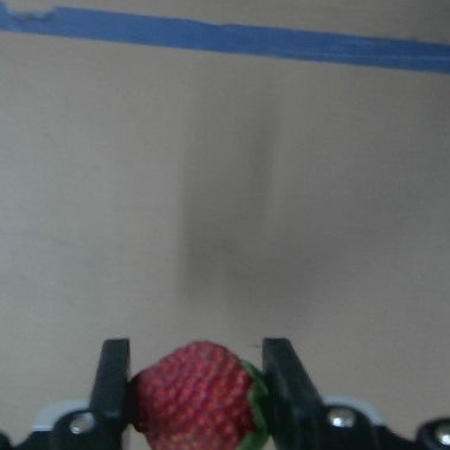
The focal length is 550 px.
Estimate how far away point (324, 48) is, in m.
0.187
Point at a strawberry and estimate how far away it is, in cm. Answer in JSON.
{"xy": [197, 403], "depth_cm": 12.5}
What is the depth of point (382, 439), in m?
0.110
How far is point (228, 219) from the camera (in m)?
0.194
